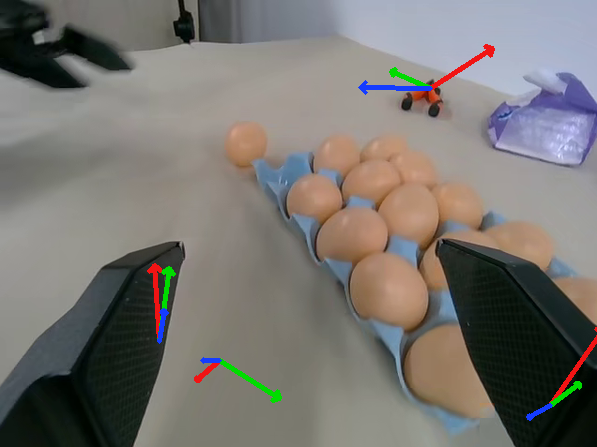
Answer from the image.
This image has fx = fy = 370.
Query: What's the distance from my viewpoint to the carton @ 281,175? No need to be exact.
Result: 0.32 m
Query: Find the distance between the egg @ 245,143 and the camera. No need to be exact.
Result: 0.34 m
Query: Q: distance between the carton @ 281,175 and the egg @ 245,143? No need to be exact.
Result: 0.05 m
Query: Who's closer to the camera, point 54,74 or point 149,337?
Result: Point 149,337
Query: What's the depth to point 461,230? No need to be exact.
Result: 0.25 m
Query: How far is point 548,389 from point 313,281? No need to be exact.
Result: 0.20 m
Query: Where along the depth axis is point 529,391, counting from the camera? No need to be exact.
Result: 0.07 m
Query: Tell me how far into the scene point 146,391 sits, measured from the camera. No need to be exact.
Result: 0.07 m
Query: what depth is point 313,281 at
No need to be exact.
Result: 0.26 m
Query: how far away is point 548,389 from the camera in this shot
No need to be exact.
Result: 0.06 m
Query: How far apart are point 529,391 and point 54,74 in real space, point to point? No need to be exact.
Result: 0.37 m
